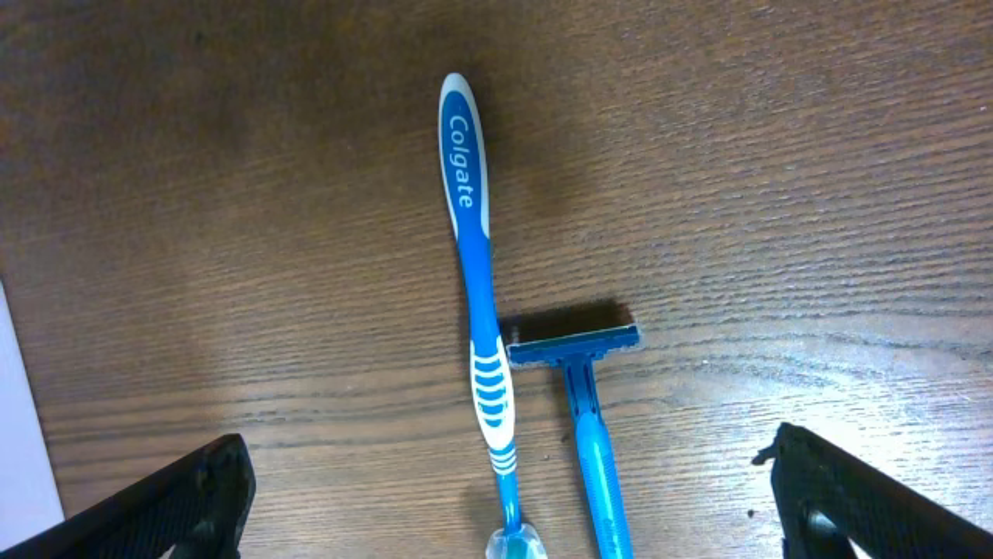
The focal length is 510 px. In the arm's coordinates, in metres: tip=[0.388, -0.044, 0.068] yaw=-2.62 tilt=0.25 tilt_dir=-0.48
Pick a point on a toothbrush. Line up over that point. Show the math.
Toothbrush: at (494, 406)
Where the gripper would land: (521, 343)
Offset right in the picture ≈ -0.008 m
Offset up in the picture ≈ -0.021 m
Picture right, in the arm's axes = (cos(yaw), sin(yaw)) = (cos(-2.62), sin(-2.62)) = (-0.867, -0.498)
Picture up, in the arm's axes = (-sin(yaw), cos(yaw)) = (0.498, -0.867)
Move = offset right × picture right + offset up × picture up = -0.008 × (-0.867, -0.498) + (-0.021) × (0.498, -0.867) = (-0.004, 0.022) m
New position = tip + move = (0.388, -0.044) + (-0.004, 0.022) = (0.384, -0.022) m
Distance to move = √((-0.004)² + 0.022²) = 0.022 m
Already lined up (within 0.02 m)? 0.022 ≥ 0.02, so no
